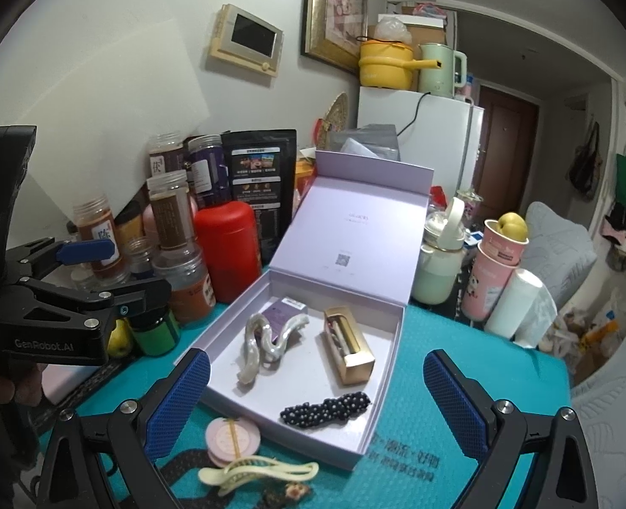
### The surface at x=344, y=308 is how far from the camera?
around 35.6cm

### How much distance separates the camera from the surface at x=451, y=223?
around 35.8cm

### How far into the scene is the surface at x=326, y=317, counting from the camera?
around 34.4cm

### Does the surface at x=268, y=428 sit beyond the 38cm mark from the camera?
no

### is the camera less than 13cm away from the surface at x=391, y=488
no

